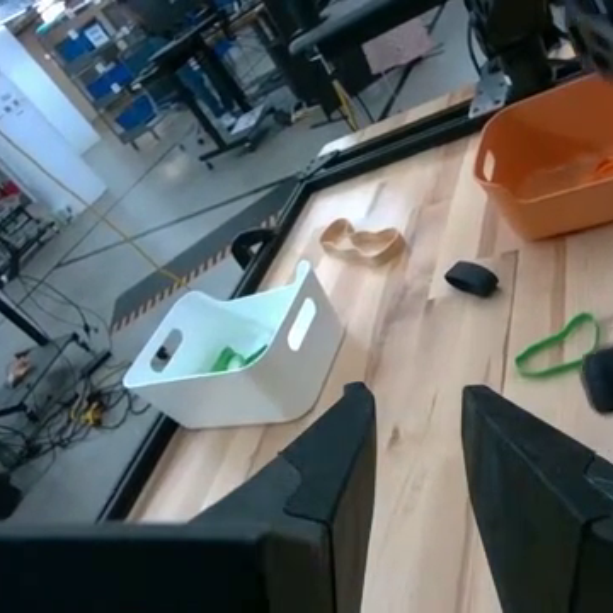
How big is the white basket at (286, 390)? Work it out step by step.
Actual size ≈ 21.7 cm
Edges: (127, 386), (341, 329)
Size in pixels = √((341 - 127)² + (386 - 329)²) = 221 px
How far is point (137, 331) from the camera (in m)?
3.123
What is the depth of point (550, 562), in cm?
6.7
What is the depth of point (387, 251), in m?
0.614
